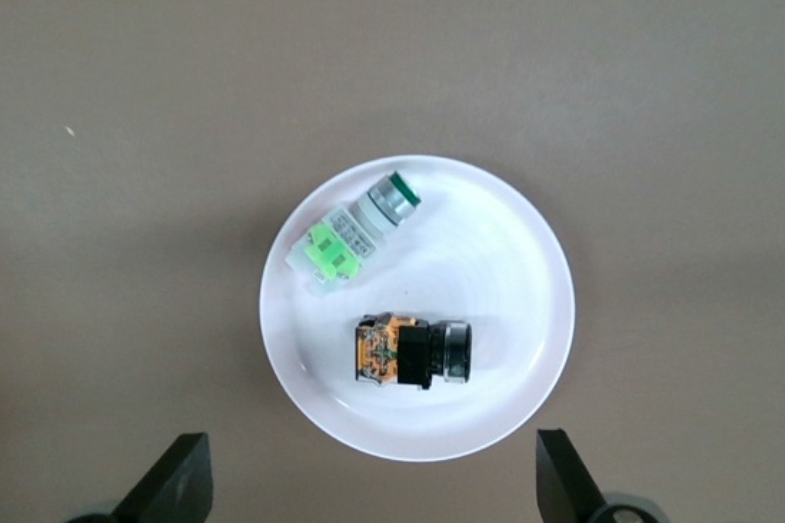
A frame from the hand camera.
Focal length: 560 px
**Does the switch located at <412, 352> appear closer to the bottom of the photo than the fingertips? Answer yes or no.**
No

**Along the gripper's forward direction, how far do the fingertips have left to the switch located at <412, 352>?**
5.9in

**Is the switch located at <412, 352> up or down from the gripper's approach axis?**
Down

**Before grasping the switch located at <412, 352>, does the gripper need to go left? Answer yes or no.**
No

